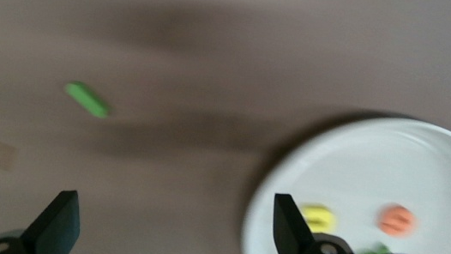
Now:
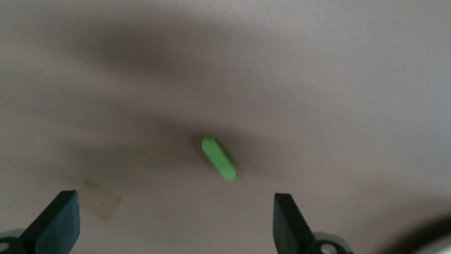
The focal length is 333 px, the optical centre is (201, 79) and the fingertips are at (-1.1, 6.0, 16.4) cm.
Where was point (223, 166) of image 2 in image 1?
[89, 104]
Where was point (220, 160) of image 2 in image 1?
[87, 100]
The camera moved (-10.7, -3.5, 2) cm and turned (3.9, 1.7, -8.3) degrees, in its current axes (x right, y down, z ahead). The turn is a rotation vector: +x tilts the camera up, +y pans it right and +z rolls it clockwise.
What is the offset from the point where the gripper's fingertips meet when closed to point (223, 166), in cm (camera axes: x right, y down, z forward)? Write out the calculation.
Match in image 1: (89, 104)
Lens distortion: small
Corrected for the turn = (89, 104) rotated by (-3.9, -1.7, 8.3) degrees = (73, 110)
Shift in x = 73 - 223 = -150 px
Pixels from centre = 73 - 201 = -128 px
Depth = (focal length · move right - pixels from centre · move ahead) / shift = (333 · (-10.7) - (-128) · 2) / (-150) = (-3563.1 - (-256)) / (-150) = -3307.1 / (-150) = 22.0 cm
Right of the camera = (x - centre x) · depth / focal length = (223 - 201) · 22.0 / 333 = 1.5 cm
Down from the camera = (y - centre y) · depth / focal length = (166 - 79) · 22.0 / 333 = 5.7 cm
From the fingertips = (right, down, depth) - fingertips = (1.5, 5.7, 22.0) - (-1.1, 6.0, 16.4) = (2.6, -0.3, 5.6) cm
Is that point where the fingertips would close? no
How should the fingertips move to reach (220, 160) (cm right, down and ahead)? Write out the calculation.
Match in image 1: (87, 100)
Lens distortion: small
Corrected for the turn = (87, 100) rotated by (-3.9, -1.7, 8.3) degrees = (72, 105)
Shift in x = 72 - 220 = -148 px
Pixels from centre = 72 - 201 = -129 px
Depth = (focal length · move right - pixels from centre · move ahead) / shift = (333 · (-10.7) - (-129) · 2) / (-148) = (-3563.1 - (-258)) / (-148) = -3305.1 / (-148) = 22.3 cm
Right of the camera = (x - centre x) · depth / focal length = (220 - 201) · 22.3 / 333 = 1.3 cm
Down from the camera = (y - centre y) · depth / focal length = (160 - 79) · 22.3 / 333 = 5.4 cm
From the fingertips = (right, down, depth) - fingertips = (1.3, 5.4, 22.3) - (-1.1, 6.0, 16.4) = (2.4, -0.6, 5.9) cm
Is that point where the fingertips would close? no
